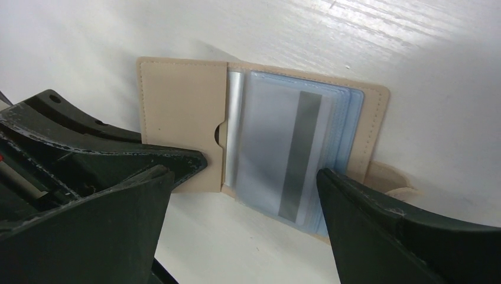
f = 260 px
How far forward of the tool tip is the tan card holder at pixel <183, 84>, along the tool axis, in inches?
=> 2.3
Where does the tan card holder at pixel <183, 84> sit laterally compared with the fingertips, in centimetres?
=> left 4.2
